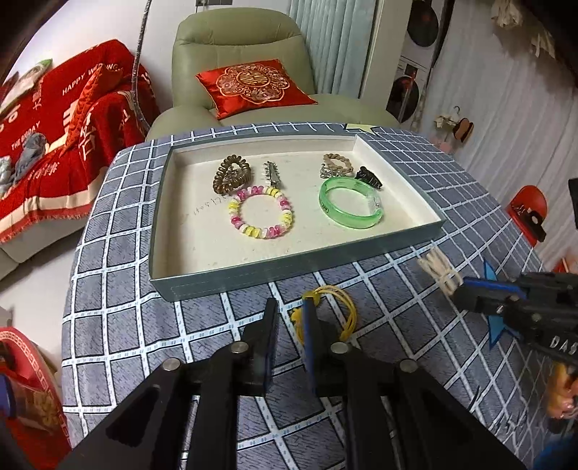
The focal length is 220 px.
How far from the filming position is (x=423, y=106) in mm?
1724

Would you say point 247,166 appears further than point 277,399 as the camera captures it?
Yes

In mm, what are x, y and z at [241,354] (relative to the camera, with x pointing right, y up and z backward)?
(-19, -40, -76)

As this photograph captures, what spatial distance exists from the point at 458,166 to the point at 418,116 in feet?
6.662

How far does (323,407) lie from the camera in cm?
12.0

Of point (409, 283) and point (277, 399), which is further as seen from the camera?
point (409, 283)

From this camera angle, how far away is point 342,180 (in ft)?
0.844

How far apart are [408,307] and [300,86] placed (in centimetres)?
125.9

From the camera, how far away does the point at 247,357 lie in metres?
0.076

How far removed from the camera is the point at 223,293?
16.8 cm

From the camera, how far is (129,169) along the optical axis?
0.264 metres

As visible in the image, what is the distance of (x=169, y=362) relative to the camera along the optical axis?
0.067 m

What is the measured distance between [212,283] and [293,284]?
64 millimetres

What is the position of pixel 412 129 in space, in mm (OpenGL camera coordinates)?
(1278, 1254, -1878)

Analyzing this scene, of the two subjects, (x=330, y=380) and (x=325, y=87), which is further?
(x=325, y=87)

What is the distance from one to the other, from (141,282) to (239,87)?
849 millimetres

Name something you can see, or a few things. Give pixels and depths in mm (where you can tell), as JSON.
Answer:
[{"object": "yellow hair tie", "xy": [336, 311]}, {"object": "red-covered sofa", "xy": [54, 152]}, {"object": "grey checked cloth", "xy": [116, 289], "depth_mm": 153}, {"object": "cream bunny-ear clip", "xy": [439, 268], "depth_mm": 145}, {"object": "grey tray", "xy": [296, 263], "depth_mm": 165}, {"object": "green bangle", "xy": [348, 204]}]

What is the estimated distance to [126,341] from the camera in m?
0.128
